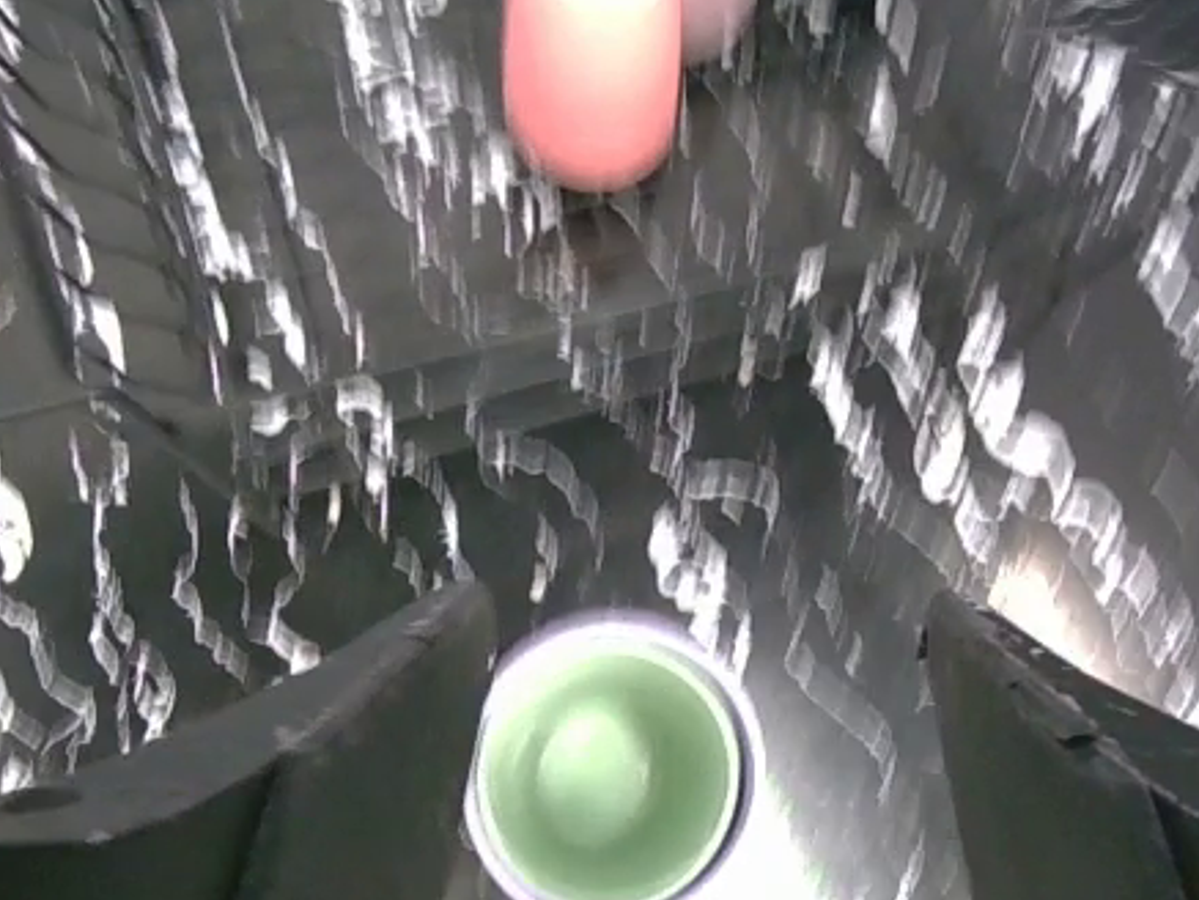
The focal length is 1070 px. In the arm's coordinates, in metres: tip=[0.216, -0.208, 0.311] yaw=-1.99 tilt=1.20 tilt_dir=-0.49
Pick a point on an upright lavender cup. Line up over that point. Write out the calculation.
Upright lavender cup: at (607, 775)
Spot straight below the gripper: (591, 752)
Offset right in the picture ≈ 0.007 m
Offset up in the picture ≈ -0.008 m
Picture right, in the arm's axes = (cos(yaw), sin(yaw)) = (cos(-1.99), sin(-1.99)) = (-0.407, -0.913)
Picture up, in the arm's axes = (-sin(yaw), cos(yaw)) = (0.913, -0.407)
Move = offset right * picture right + offset up * picture up = 0.007 * (-0.407, -0.913) + (-0.008) * (0.913, -0.407) = (-0.010, -0.003) m
New position = tip + move = (0.216, -0.208) + (-0.010, -0.003) = (0.206, -0.211) m
Distance to move = sqrt((-0.010)^2 + (-0.003)^2) = 0.010 m
Lined up to begin with (within 0.02 m)? 0.010 < 0.02, so yes
